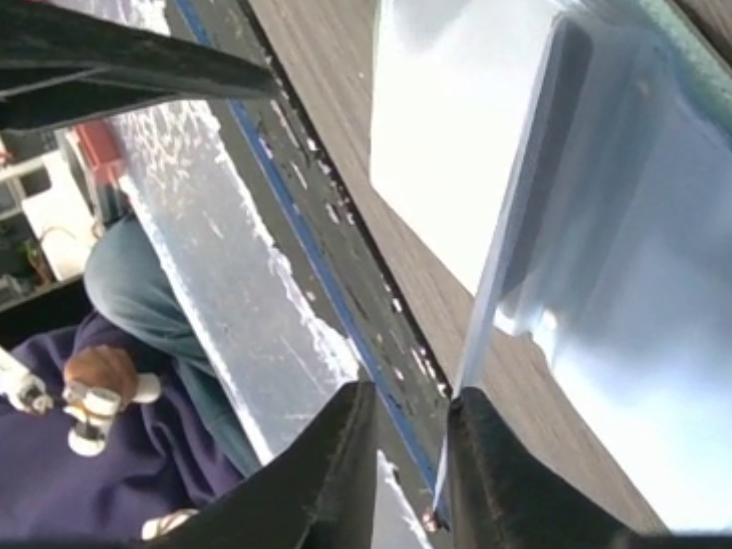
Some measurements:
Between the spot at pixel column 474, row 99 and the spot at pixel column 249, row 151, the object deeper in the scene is the spot at pixel column 249, row 151.
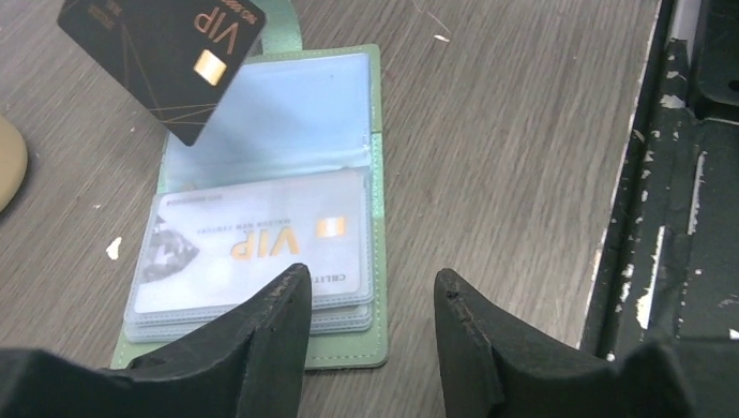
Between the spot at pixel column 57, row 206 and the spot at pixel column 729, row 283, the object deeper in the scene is the spot at pixel column 57, row 206.
